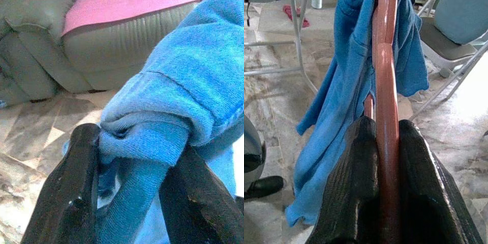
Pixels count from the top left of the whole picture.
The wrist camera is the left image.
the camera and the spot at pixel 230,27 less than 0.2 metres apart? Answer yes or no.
yes
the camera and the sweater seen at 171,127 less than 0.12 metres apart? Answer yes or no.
yes
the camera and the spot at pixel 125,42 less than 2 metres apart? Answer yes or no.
yes
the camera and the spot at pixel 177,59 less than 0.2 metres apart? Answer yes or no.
yes
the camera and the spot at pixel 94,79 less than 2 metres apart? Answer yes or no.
yes
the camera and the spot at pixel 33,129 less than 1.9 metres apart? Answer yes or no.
yes
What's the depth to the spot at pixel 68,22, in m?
0.846 metres
